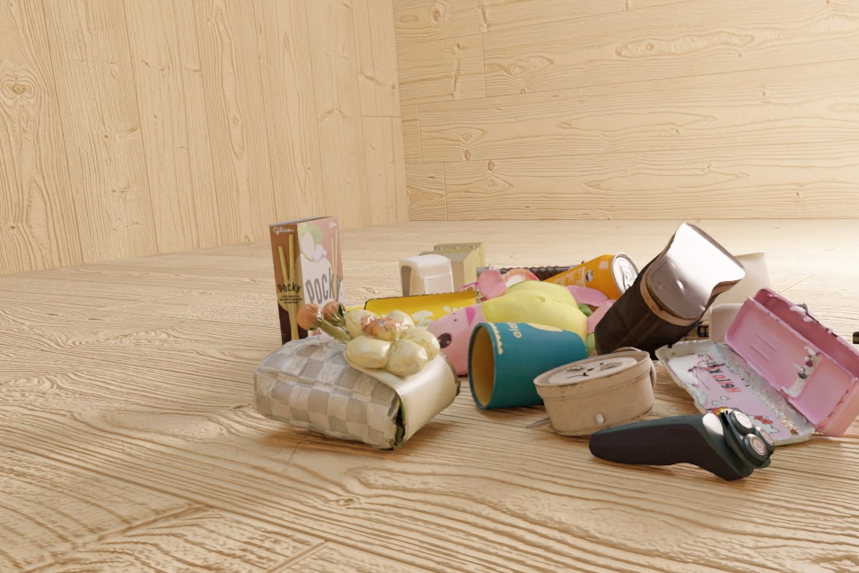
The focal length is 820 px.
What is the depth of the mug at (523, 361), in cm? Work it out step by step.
Edge pixels: (468, 355), (588, 355)
True span across the view ≈ 12.1 cm
Apparent span = 588 - 468 = 120 px
Depth = focal length · true span / apparent span = 820 · 12.1 / 120 = 82.7 cm
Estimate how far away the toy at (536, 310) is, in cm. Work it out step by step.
Edge pixels: (440, 345), (613, 299)
True span across the view ≈ 20.8 cm
Apparent span = √((613 - 440)² + (345 - 299)²) = 179 px
Depth = focal length · true span / apparent span = 820 · 20.8 / 179 = 95.3 cm
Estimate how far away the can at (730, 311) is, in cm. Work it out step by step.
Edge pixels: (700, 335), (805, 304)
True span across the view ≈ 12.7 cm
Apparent span = √((805 - 700)² + (335 - 304)²) = 109 px
Depth = focal length · true span / apparent span = 820 · 12.7 / 109 = 95.5 cm
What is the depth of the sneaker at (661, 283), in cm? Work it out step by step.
Edge pixels: (705, 232), (597, 354)
True span across the view ≈ 18.4 cm
Apparent span = √((705 - 597)² + (354 - 232)²) = 163 px
Depth = focal length · true span / apparent span = 820 · 18.4 / 163 = 92.6 cm
